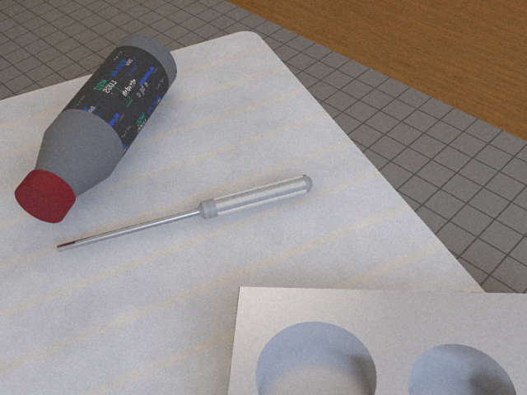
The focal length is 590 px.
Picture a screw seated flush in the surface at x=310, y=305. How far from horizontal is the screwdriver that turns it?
90°

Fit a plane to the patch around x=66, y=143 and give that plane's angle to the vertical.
67°

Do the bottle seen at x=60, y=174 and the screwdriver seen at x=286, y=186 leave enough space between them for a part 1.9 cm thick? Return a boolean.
false

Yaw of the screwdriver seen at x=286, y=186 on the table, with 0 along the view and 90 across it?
76°

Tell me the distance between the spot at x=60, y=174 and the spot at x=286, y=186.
12.8 cm

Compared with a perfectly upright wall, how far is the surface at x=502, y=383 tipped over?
0°

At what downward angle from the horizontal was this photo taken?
46°

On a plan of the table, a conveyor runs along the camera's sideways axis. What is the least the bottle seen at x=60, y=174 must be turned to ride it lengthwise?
73°

